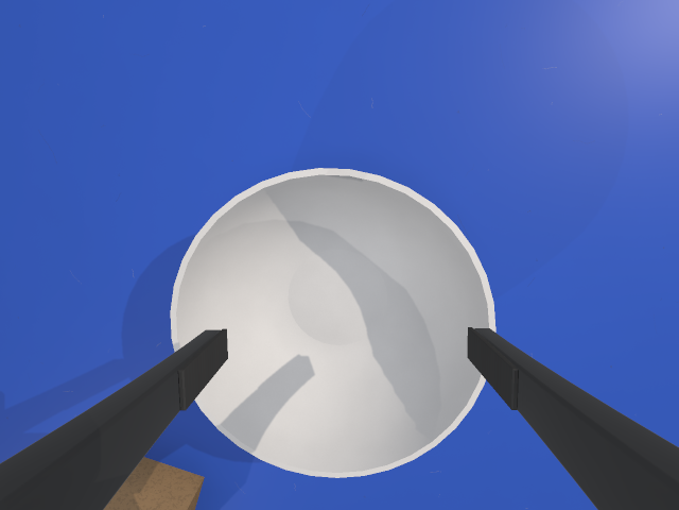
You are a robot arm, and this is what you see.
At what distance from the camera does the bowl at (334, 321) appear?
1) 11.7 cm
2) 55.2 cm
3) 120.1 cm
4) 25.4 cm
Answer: 4)
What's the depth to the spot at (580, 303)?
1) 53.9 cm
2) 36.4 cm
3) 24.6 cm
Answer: 3)
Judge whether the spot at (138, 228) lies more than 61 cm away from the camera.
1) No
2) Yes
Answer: 1)
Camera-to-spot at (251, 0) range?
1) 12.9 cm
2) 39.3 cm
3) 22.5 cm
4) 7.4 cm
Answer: 3)
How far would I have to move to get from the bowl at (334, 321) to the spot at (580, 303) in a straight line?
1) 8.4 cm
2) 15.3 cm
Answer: 2)
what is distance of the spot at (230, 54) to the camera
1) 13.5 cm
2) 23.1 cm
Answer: 2)
